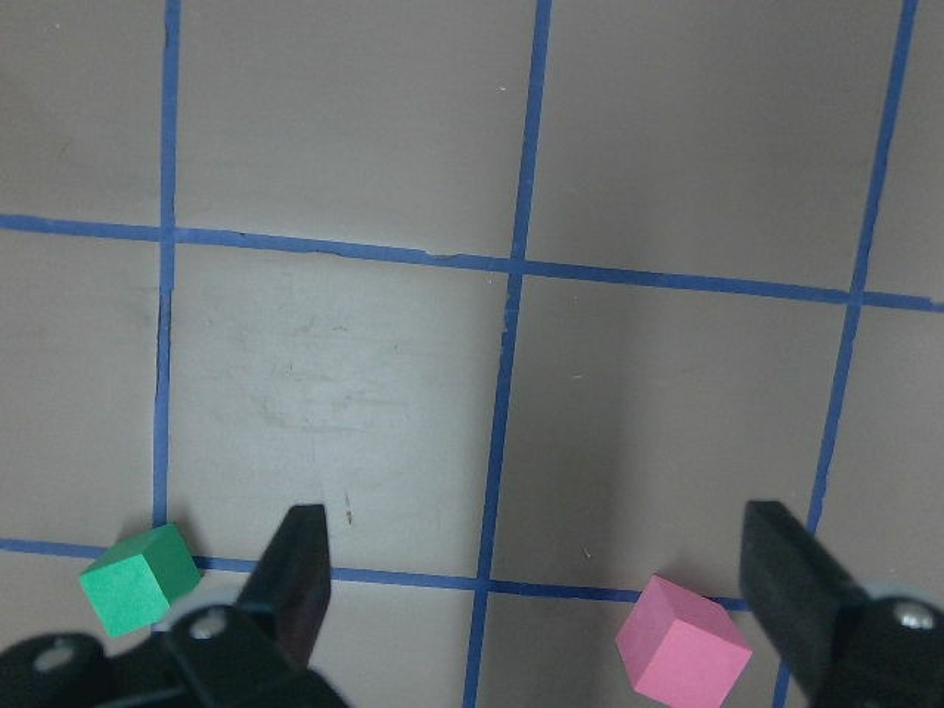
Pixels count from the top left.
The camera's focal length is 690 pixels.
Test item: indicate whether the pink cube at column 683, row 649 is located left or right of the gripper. right
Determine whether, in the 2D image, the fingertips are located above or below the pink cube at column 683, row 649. above
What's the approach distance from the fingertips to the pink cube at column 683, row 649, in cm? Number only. 27
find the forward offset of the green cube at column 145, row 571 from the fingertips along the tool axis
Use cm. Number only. 26
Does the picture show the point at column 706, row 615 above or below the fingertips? below
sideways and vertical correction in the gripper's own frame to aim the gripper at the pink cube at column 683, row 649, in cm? right: 12, then down: 22
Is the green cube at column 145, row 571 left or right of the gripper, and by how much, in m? left: 0.24
